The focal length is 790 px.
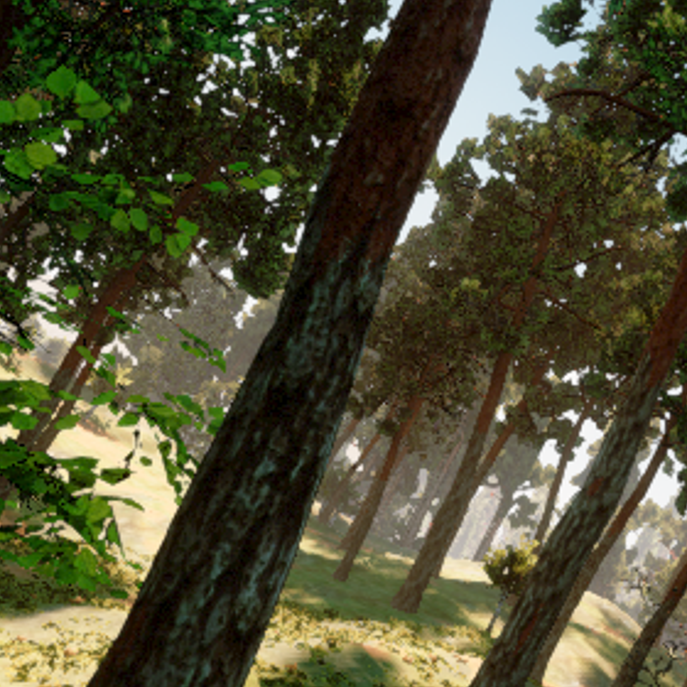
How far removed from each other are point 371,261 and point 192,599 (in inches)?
96.2

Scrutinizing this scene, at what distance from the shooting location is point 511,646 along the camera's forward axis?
18.9 meters

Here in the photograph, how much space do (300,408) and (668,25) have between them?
16354 mm

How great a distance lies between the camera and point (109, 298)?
106 ft

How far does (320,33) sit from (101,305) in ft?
48.2

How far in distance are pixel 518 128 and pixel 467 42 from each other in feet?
146

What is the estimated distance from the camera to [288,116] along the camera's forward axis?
33.5 metres

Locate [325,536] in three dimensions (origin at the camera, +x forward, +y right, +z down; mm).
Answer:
(59587, -932, 14388)

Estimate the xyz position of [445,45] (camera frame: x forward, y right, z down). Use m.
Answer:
(5.68, 0.77, -2.17)

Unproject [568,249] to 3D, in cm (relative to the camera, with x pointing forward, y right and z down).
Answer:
(4965, 1487, -618)

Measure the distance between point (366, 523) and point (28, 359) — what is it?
134 feet

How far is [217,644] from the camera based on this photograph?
494cm

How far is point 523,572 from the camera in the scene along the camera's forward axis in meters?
39.7

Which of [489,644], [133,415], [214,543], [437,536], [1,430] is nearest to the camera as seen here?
[214,543]

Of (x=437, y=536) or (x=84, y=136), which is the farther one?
(x=437, y=536)

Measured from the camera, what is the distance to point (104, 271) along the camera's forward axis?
114 ft

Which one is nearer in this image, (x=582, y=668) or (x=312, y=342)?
(x=312, y=342)

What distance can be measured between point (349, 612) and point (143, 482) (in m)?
23.6

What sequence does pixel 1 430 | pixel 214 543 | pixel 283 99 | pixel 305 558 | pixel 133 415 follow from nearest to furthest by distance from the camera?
1. pixel 214 543
2. pixel 133 415
3. pixel 283 99
4. pixel 305 558
5. pixel 1 430

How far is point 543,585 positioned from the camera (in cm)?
1923

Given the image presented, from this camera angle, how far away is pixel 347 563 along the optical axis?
44855mm

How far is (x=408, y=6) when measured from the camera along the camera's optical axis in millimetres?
5902

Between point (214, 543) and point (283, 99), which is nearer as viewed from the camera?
point (214, 543)
